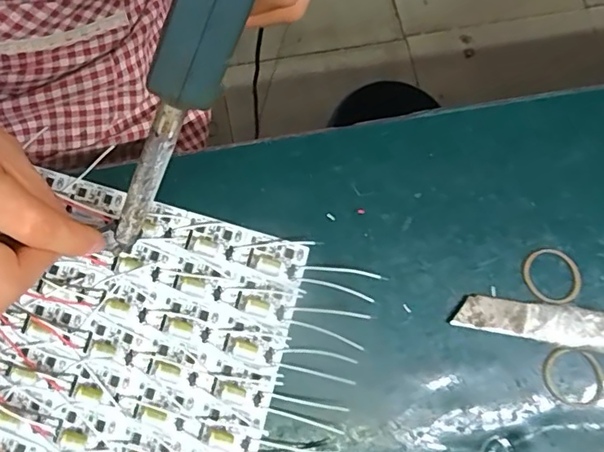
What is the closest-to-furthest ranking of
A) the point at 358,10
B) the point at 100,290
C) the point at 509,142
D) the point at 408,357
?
the point at 100,290 → the point at 408,357 → the point at 509,142 → the point at 358,10

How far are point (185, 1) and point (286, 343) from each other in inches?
7.09

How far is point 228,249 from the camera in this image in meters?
0.282

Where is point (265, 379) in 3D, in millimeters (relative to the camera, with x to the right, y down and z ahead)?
(-21, 79, 275)

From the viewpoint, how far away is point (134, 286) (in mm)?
268

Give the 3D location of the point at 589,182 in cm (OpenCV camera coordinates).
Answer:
(15.9, -2.7, 32.7)

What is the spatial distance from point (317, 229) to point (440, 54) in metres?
0.932

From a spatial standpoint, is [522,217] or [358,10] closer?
[522,217]

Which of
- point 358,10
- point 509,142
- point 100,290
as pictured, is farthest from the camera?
point 358,10

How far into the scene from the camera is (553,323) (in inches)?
11.98

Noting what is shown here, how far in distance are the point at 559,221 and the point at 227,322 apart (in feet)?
0.633

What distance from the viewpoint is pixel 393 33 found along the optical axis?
1.120m

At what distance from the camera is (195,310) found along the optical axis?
274 mm

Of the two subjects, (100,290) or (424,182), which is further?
(424,182)

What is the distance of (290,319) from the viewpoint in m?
0.281

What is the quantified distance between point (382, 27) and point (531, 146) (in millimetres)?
876

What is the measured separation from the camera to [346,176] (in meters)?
0.301

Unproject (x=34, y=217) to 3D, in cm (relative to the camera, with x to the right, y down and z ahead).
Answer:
(-11.8, -0.3, 20.9)

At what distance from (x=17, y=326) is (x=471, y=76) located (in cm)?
104.0

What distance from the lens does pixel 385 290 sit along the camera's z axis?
292 mm

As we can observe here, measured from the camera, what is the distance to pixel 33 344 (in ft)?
0.835

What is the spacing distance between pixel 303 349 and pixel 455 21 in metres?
1.073
